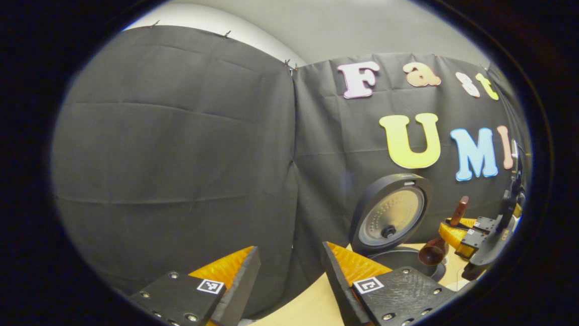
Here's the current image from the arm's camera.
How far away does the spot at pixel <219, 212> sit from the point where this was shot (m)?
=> 0.639 m.
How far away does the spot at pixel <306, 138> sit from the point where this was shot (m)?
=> 1.084 m.
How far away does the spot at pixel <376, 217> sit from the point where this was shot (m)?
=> 0.348 m.
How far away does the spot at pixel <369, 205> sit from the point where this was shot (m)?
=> 0.308 m.
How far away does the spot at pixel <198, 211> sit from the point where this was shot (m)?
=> 0.563 m.
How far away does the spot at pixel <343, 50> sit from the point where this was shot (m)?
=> 2.071 m.
